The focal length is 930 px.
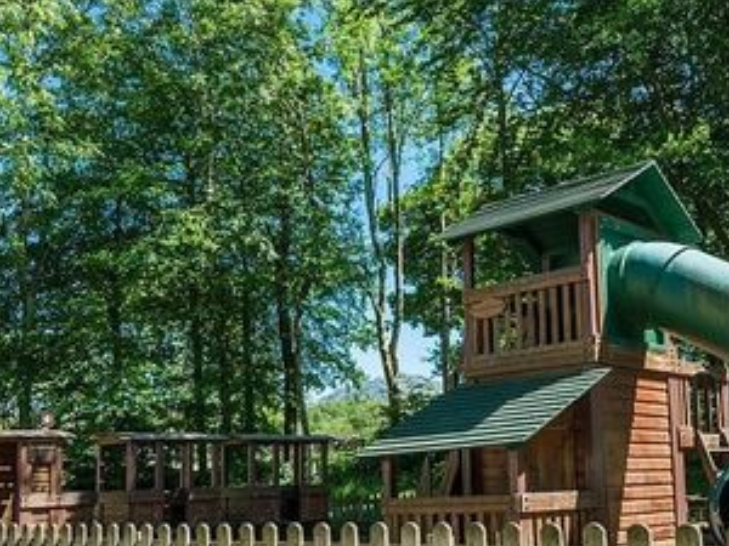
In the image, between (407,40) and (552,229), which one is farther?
(407,40)

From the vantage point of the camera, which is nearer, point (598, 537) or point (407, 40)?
point (598, 537)

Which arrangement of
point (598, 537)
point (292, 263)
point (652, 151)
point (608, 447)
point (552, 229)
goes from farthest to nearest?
point (292, 263) > point (652, 151) > point (552, 229) > point (608, 447) > point (598, 537)

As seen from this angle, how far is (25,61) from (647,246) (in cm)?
1998

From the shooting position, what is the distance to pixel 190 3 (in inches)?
1115

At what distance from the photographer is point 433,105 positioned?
2863 centimetres

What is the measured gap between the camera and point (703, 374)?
578 inches

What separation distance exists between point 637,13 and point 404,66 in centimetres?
1020

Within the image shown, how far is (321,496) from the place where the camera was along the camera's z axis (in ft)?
70.9

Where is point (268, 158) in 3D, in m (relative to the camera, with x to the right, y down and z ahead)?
(-2.56, -3.11, 27.24)

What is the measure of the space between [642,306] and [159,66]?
779 inches

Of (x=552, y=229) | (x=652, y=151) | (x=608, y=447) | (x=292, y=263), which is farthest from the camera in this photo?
(x=292, y=263)

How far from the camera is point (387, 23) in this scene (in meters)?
27.7

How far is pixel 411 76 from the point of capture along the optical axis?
2826 cm

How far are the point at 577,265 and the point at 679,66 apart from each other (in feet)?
32.9

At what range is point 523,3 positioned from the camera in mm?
21075

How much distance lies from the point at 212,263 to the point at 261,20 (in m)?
6.83

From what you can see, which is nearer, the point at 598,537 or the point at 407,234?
the point at 598,537

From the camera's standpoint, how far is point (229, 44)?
27421mm

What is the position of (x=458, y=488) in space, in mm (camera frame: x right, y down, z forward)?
(1380, 3134, 13104)

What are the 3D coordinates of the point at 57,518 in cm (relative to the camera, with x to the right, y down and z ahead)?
(-612, 501, 1909)

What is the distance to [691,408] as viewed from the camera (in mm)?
13681

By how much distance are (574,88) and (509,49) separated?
1.74 meters
